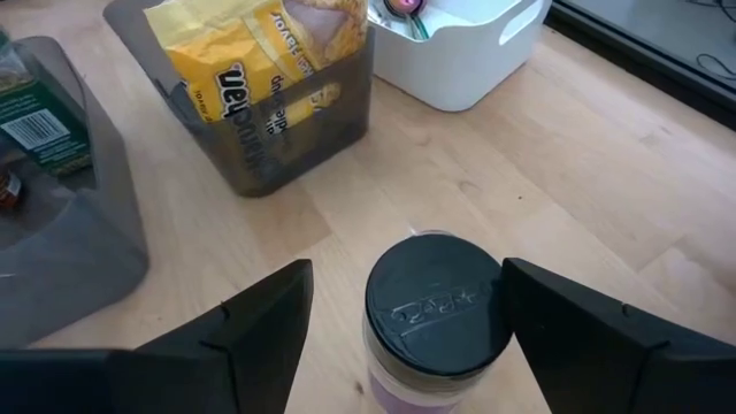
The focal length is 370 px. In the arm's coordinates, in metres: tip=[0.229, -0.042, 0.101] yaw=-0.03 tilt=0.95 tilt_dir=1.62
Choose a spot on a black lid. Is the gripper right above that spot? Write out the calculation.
Black lid: at (432, 292)
Spot straight below the gripper: (405, 272)
Gap right in the picture: about 0.007 m
Gap up in the picture: about -0.007 m
Picture right, in the arm's axes = (cos(yaw), sin(yaw)) = (cos(-0.03), sin(-0.03)) = (1.000, -0.030)
Picture up, in the arm's axes = (-sin(yaw), cos(yaw)) = (0.030, 1.000)
Move = gap right * picture right + gap up * picture up = 0.007 * (1.000, -0.030) + (-0.007) * (0.030, 1.000) = (0.007, -0.007) m
New position = tip + move = (0.229, -0.042) + (0.007, -0.007) = (0.236, -0.049) m
Distance to move = sqrt(0.007^2 + (-0.007)^2) = 0.010 m
Lined up (within 0.02 m)? 0.010 < 0.02, so yes
